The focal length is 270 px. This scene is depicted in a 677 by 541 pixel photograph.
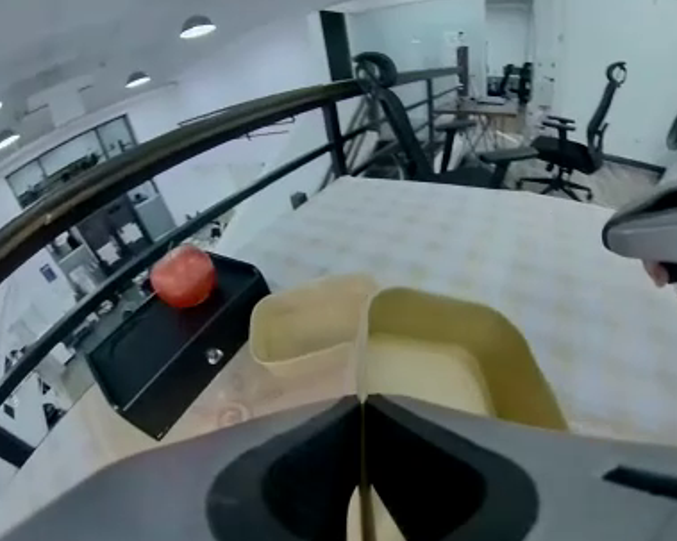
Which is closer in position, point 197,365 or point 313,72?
point 197,365

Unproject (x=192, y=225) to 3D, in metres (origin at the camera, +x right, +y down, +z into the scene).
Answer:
(-0.390, -0.117, 0.671)

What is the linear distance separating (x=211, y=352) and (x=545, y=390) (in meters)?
0.338

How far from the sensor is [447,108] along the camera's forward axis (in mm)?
1784

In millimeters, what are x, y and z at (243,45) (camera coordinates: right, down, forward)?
(-1764, -4039, 3917)

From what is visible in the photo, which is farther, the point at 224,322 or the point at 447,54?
the point at 447,54

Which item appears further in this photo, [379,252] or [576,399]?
[379,252]

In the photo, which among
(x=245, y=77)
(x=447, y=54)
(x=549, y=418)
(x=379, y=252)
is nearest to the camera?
(x=549, y=418)

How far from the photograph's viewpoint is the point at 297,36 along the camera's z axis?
363.5cm

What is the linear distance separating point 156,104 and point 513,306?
729.9cm

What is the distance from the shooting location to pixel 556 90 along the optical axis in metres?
2.961

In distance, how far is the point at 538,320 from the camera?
11.58 inches

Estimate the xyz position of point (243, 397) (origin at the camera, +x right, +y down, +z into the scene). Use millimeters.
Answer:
(-113, 150, 298)

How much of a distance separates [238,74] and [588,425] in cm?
602.5

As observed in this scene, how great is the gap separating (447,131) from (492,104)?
918 mm

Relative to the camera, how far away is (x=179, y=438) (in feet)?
0.866

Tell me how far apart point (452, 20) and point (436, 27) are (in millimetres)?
299

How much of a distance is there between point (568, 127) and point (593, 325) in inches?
80.86

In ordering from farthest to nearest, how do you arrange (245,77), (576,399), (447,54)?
1. (245,77)
2. (447,54)
3. (576,399)

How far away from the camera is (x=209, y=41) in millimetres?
3988

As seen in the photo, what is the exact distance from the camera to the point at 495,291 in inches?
13.64

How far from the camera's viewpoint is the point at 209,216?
28.11 inches

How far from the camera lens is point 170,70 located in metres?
4.475
